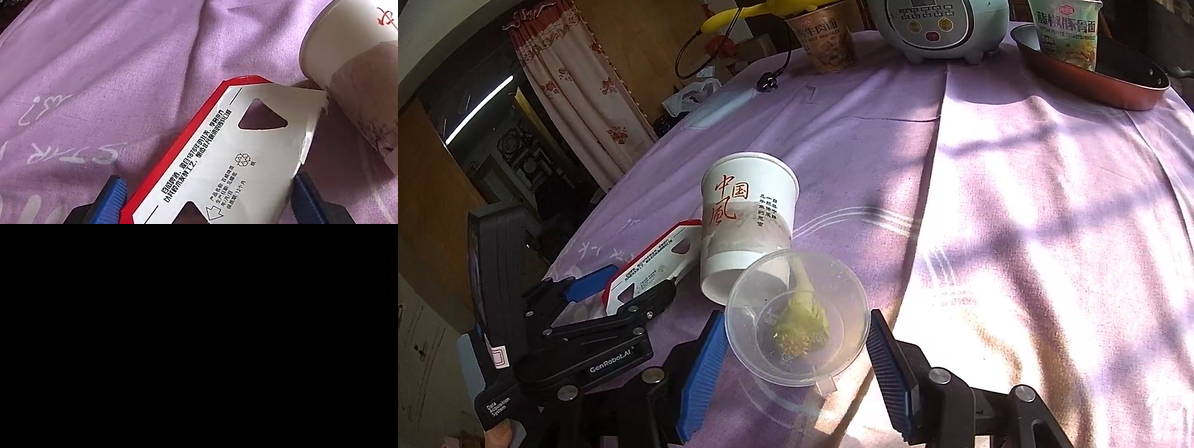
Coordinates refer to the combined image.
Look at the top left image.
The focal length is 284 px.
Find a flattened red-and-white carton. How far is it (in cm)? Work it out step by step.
Pixel: (223, 179)
Opposite edges: (165, 153), (283, 211)
Apparent span = √((283 − 165)² + (211 − 153)²) = 131 px
Real span ≈ 5.6 cm
Depth = focal length × real span ÷ apparent span = 284 × 5.6 ÷ 131 = 12.1 cm
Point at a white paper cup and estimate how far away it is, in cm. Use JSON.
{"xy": [379, 78], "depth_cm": 10.8}
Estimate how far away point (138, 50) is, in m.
0.23
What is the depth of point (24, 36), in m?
0.29
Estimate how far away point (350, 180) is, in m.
0.13
